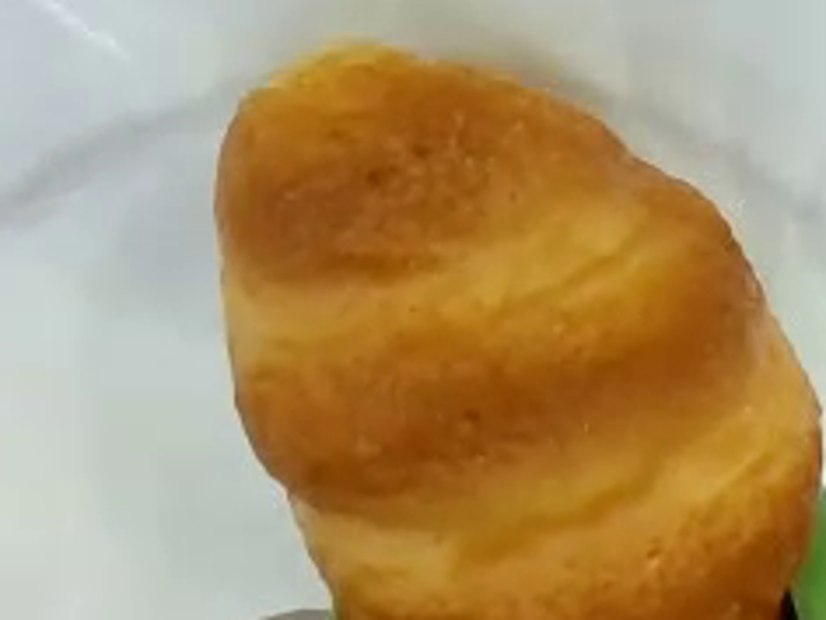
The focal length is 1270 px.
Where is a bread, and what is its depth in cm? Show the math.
Location: (530, 404)
Endpoints: (323, 576), (801, 375)
Size in pixels = sqrt((801 - 323)**2 + (576 - 375)**2) = 519 px
Real size ~ 4.8 cm
Depth = focal length * real size / size in pixels = 1270 * 4.8 / 519 = 11.7 cm
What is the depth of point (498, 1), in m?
0.13
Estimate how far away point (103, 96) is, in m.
0.13
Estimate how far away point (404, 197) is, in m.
0.11
